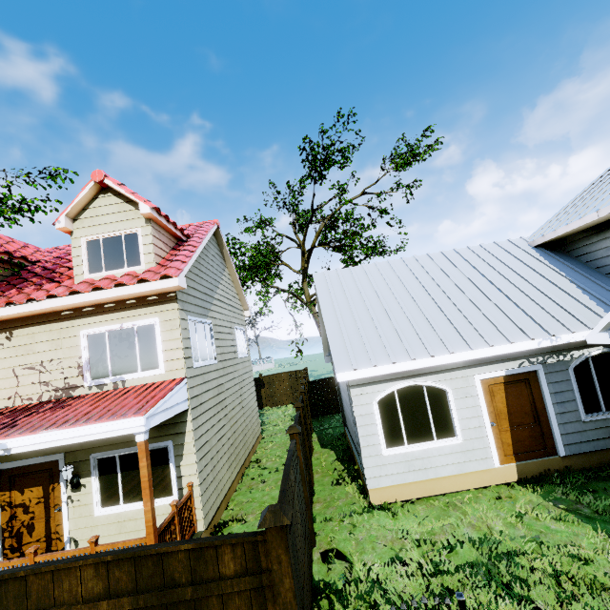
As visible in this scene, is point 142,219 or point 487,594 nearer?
point 487,594

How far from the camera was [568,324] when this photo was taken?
7516mm

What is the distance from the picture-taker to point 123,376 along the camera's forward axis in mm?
7566

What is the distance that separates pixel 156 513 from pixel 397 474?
581 centimetres

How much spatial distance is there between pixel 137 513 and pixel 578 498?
31.9ft

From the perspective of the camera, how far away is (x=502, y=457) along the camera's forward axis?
7.54 m

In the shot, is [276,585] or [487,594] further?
[487,594]

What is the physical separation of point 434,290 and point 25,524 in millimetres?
12221

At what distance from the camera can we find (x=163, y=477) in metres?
7.29

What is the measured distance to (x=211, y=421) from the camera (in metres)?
8.62

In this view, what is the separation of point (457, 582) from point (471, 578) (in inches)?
21.7

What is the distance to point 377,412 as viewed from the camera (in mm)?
7664

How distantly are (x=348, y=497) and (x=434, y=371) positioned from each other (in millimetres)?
4068

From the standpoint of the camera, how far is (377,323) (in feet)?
27.9

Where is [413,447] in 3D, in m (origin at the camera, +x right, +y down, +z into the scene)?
(2.68, 3.53, 7.56)

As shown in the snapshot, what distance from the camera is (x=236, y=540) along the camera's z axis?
3.36 metres

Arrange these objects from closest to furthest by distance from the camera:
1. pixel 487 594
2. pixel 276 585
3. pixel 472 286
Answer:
pixel 276 585 < pixel 487 594 < pixel 472 286

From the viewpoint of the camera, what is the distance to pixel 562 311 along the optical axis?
7.97 meters

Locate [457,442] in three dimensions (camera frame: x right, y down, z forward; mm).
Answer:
(3756, 3403, 7535)

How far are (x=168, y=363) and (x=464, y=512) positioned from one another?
7.62 metres

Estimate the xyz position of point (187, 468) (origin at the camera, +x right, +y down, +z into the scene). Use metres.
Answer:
(-2.80, 3.89, 7.25)

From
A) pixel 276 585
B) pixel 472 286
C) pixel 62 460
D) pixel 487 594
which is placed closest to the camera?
pixel 276 585

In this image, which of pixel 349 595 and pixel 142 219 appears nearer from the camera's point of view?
pixel 349 595
